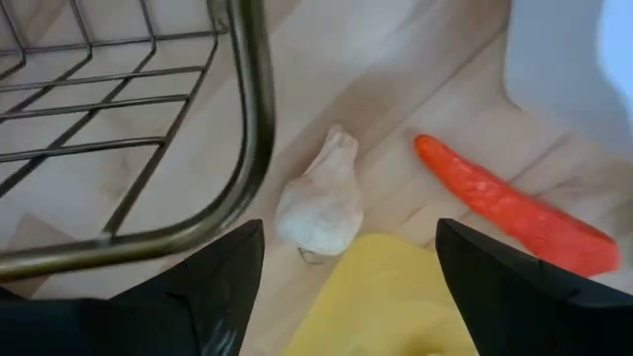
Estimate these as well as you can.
Prompt: Is the garlic's pixel column index in the image higher than the carrot's?
Response: No.

Prompt: To find the garlic in the image after spotting the carrot, should I look right or left?
Response: Left.

